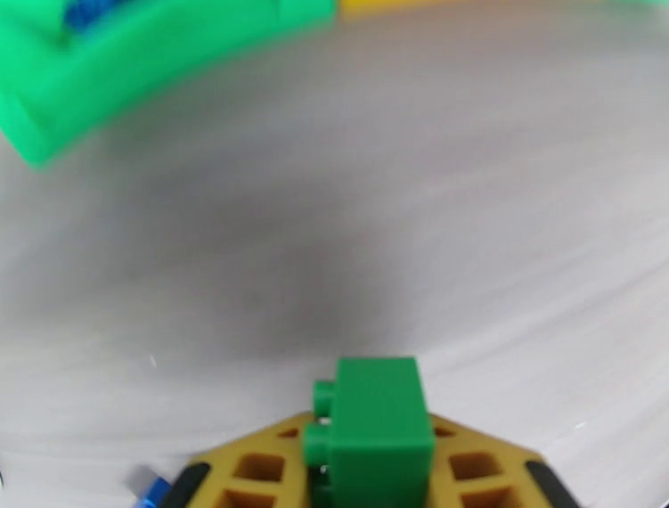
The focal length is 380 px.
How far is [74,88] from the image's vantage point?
82 millimetres

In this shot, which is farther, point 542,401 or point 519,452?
point 542,401

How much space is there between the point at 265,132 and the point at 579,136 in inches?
4.90

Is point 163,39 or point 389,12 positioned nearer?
point 163,39

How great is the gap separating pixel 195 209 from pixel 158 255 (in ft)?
0.075

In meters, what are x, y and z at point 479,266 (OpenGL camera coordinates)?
(0.052, -0.004, -0.127)

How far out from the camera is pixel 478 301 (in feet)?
0.421

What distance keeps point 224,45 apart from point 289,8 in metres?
0.021

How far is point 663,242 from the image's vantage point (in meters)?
0.126

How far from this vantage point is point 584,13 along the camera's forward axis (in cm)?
11.5

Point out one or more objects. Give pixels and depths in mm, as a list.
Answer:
- held brick [373, 417]: 63 mm

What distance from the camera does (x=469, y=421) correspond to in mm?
134

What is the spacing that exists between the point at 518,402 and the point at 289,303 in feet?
0.340

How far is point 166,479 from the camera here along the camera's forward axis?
138 mm

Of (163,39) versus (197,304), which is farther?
(197,304)

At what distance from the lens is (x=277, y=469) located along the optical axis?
70 mm

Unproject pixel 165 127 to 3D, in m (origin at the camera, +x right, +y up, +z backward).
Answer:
(-0.064, 0.047, -0.122)

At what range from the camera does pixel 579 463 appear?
13.8 cm
